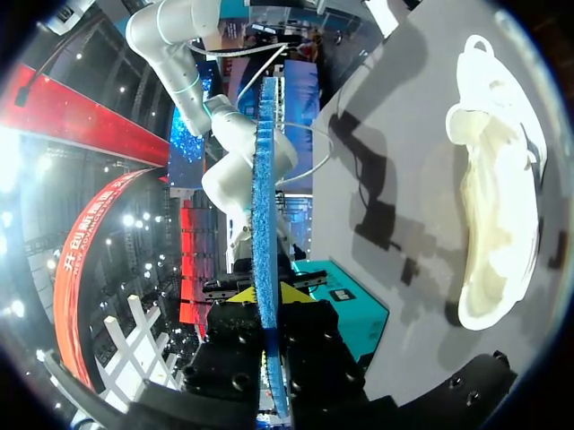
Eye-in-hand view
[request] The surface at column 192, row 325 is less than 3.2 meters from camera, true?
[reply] no
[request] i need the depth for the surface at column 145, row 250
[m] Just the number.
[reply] 4.30
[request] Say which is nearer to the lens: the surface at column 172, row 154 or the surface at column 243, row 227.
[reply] surface at column 243, row 227
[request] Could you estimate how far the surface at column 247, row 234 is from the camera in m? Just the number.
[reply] 0.27
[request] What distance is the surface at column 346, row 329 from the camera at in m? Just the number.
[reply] 0.30
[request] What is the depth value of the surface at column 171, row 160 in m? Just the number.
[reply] 2.25
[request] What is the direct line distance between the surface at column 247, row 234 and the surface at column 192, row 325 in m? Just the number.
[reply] 6.79
